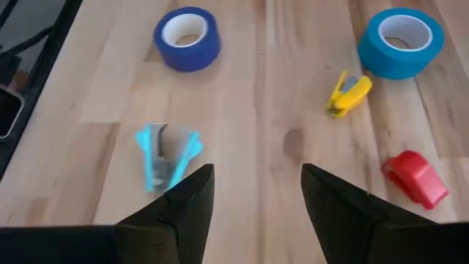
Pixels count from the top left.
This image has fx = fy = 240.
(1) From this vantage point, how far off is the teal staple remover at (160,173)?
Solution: ~18.3cm.
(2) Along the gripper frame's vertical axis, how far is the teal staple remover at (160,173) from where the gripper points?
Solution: Down: 3.9cm.
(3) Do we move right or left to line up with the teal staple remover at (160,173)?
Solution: Left.
